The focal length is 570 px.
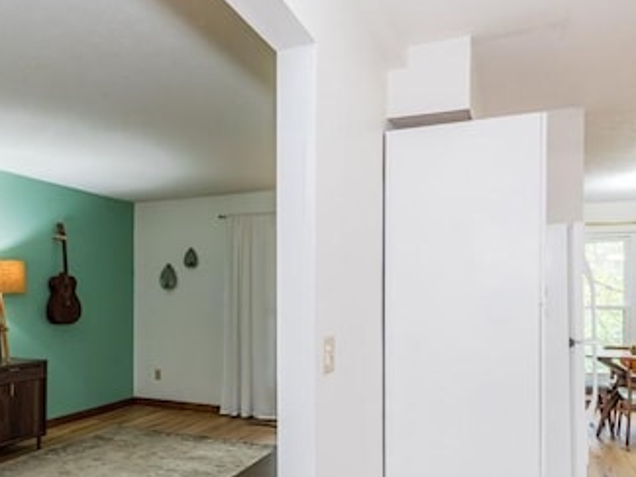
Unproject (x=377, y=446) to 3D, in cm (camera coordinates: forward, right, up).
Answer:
(229, 24, -85)

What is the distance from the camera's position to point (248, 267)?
230 inches

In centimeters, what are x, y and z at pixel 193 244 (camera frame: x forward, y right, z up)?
(615, -139, -7)

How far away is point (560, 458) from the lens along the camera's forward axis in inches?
105

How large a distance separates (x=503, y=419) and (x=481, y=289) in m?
0.51

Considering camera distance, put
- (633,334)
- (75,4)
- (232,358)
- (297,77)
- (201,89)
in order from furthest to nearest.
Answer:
(633,334)
(232,358)
(201,89)
(75,4)
(297,77)

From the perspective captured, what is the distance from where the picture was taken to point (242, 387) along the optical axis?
5.70 metres

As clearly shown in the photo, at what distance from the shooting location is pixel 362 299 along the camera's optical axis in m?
2.15

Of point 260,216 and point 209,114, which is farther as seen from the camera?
point 260,216

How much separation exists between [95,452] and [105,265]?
7.32 feet

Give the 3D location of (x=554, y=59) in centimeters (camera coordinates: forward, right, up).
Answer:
(295, 108, 81)

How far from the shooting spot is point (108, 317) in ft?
19.2

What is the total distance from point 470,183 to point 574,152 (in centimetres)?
122

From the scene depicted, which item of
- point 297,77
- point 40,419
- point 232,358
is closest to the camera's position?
point 297,77

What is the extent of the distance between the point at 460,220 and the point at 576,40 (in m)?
0.99

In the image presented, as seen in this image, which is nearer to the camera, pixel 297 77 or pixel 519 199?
pixel 297 77

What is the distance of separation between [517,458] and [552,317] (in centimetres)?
74

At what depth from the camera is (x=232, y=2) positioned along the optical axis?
1.46 m

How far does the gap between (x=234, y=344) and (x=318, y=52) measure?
4.43 metres

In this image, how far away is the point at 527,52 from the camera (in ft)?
9.29

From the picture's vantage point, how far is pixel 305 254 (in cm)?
162

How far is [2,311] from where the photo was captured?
171 inches

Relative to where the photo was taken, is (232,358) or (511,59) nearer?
(511,59)
